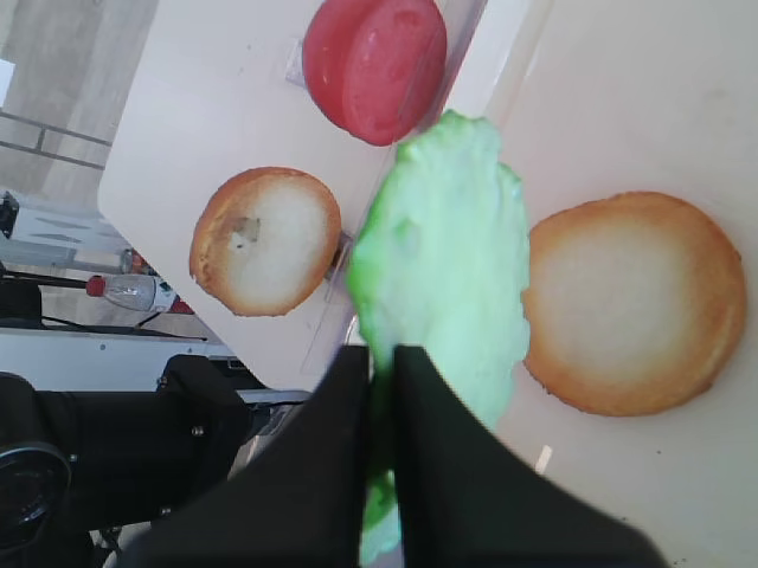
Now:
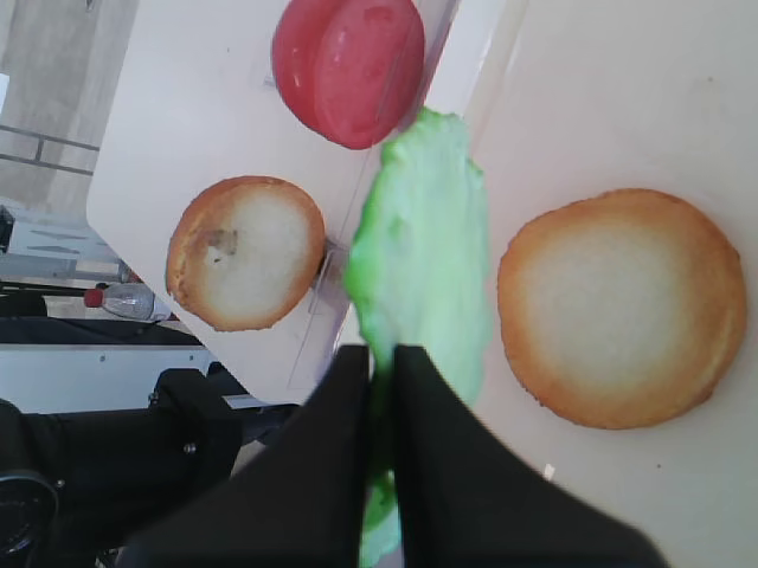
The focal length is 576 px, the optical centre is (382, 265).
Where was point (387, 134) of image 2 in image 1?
[407, 133]
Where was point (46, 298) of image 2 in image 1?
[42, 288]
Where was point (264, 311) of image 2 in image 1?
[280, 299]
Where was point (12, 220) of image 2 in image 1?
[17, 206]
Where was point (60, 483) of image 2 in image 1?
[73, 457]
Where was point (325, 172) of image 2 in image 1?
[342, 167]
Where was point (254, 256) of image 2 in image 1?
[274, 244]
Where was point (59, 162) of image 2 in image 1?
[58, 152]
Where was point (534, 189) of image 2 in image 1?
[548, 190]
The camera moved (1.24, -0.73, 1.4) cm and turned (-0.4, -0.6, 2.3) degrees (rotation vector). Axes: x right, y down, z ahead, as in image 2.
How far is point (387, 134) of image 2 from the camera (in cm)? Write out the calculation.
Match in image 1: (407, 133)
Lens distortion: small
Corrected for the turn = (407, 133) rotated by (0.4, 0.6, -2.3) degrees = (408, 128)
Disparity in x = 408 − 387 = 21 px
Pixels from centre = 408 − 382 = 26 px
Depth = (focal length × move right − pixels from centre × move ahead) ÷ disparity = (576 × 1.24 − 26 × 1.4) ÷ 21 = (714.24 − 36.4) ÷ 21 = 677.84 ÷ 21 = 32.3 cm
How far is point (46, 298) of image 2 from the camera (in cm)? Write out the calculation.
Match in image 1: (42, 288)
Lens distortion: small
Corrected for the turn = (42, 288) rotated by (0.4, 0.6, -2.3) degrees = (51, 297)
Disparity in x = 51 − 46 = 5 px, too small to triangulate
Depth by eye ≈ 246.0 cm
